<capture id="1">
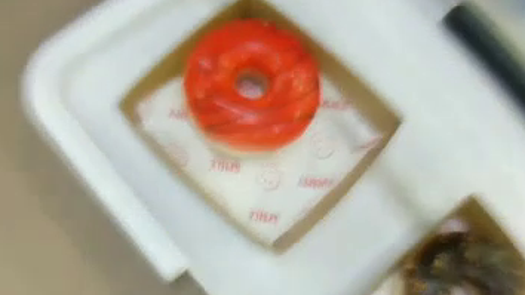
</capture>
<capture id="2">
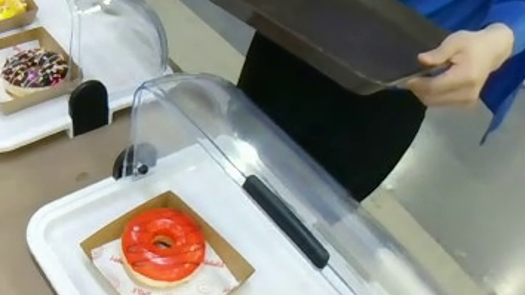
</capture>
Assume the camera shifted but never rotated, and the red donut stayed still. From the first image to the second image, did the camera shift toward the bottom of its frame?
No.
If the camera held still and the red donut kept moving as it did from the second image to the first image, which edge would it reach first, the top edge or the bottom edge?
The top edge.
